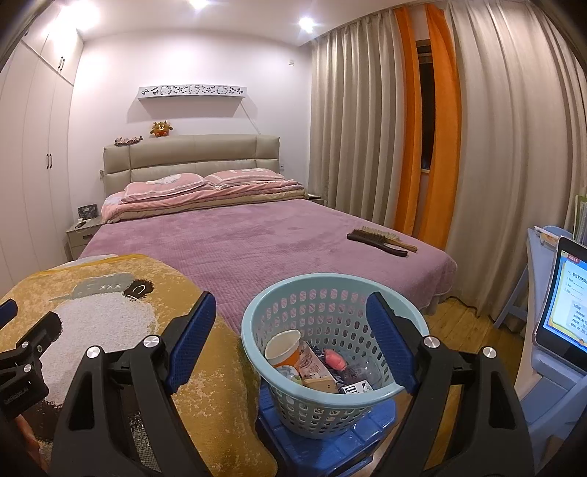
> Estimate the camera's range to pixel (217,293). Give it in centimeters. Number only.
61.6
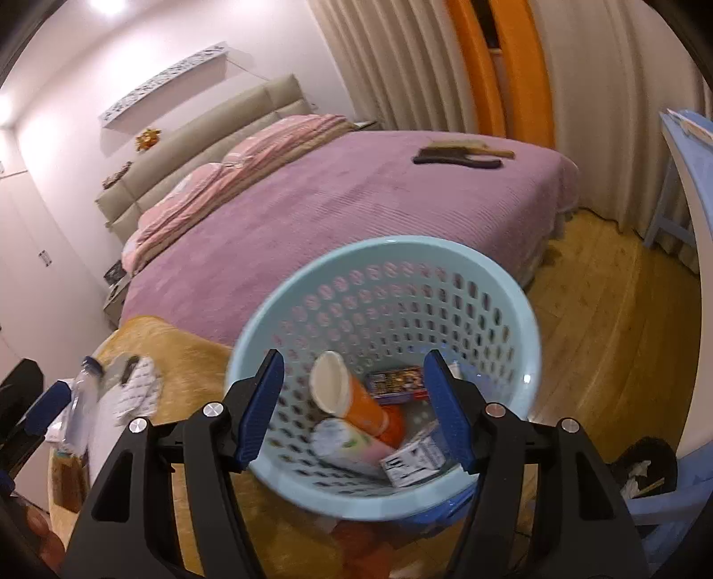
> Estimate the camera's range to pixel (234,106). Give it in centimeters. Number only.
161.6
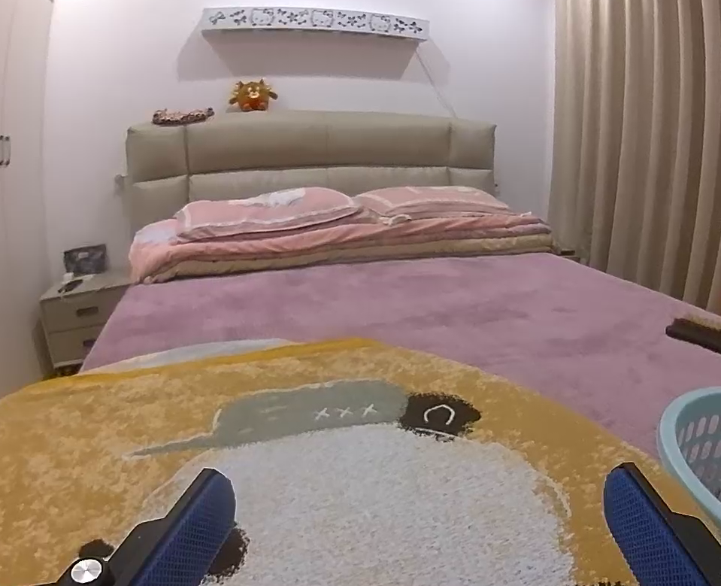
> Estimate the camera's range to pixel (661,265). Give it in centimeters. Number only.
186.3
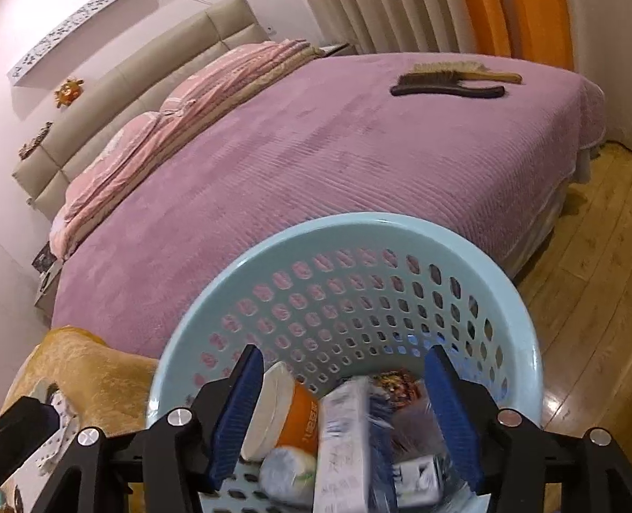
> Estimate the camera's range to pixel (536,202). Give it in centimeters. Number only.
59.5
